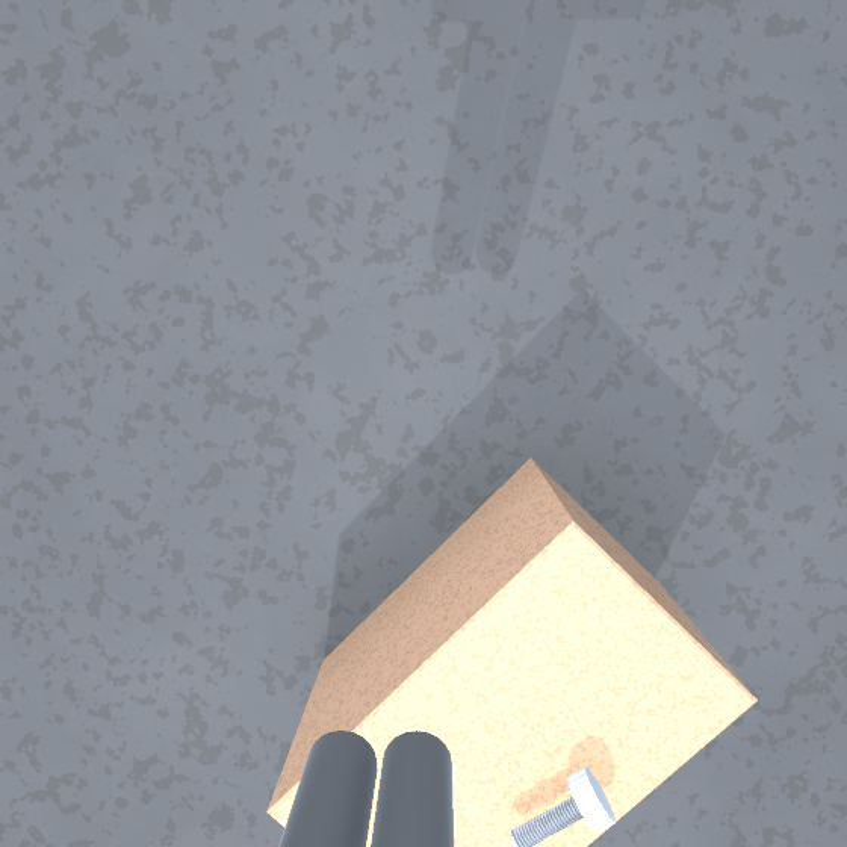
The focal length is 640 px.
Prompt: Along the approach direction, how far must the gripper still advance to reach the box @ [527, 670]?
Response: about 1.8 inches

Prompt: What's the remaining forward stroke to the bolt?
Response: about 1.5 inches

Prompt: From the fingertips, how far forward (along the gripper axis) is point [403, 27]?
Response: about 4.6 inches

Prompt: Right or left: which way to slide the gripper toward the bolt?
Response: right

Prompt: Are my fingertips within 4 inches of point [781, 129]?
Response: nope

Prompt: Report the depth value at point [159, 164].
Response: about 8.1 inches

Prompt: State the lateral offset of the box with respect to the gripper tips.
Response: 1.1 inches to the right

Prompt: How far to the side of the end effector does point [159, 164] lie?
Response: 3.2 inches to the left

